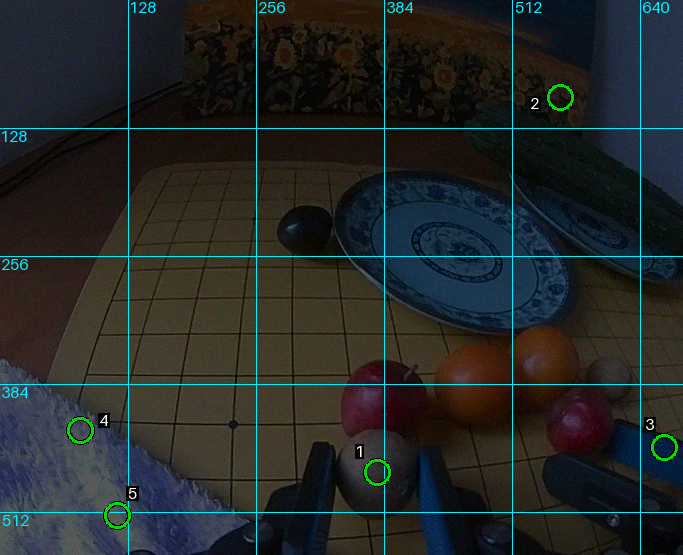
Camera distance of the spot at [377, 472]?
9.9 cm
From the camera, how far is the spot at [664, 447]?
11.3 cm
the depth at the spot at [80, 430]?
11.6 cm
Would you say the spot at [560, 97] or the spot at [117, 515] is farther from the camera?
The spot at [560, 97]
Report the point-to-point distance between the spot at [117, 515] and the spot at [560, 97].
57.8 cm
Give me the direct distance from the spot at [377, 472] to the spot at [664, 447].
12.4 cm
